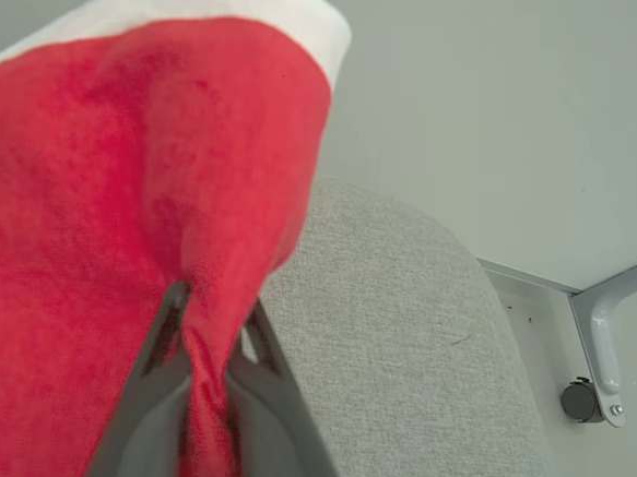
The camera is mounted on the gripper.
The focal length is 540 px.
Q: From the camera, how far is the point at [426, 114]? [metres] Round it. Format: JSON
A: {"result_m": 0.65}
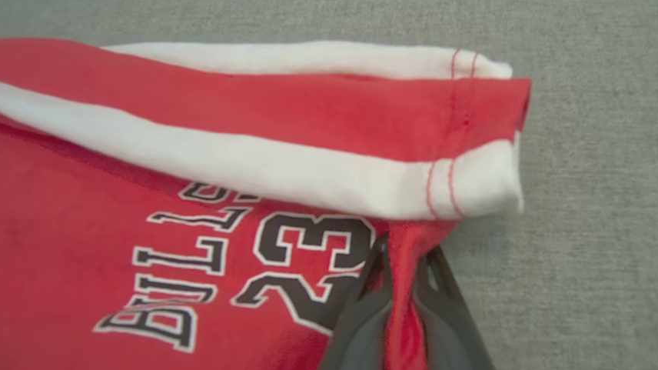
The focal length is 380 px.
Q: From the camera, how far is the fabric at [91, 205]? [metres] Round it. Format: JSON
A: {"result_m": 0.13}
